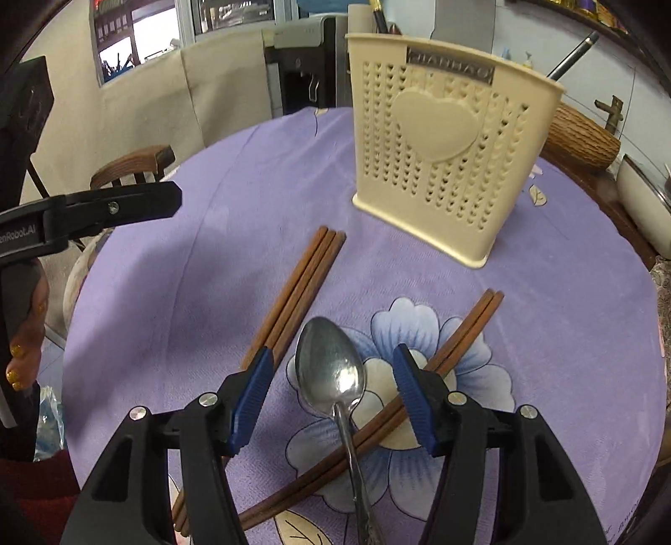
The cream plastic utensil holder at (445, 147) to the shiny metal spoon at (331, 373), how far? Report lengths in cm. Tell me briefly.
About 15.2 cm apart.
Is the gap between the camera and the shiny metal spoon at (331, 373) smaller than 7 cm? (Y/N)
N
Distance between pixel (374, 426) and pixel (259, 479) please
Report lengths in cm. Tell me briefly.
7.0 cm
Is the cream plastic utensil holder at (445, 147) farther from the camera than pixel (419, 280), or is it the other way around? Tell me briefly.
Pixel (419, 280), by depth.
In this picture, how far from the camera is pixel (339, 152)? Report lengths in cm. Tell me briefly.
I'd estimate 29.7 cm.
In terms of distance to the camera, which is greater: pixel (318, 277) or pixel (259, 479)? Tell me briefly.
That's pixel (318, 277).
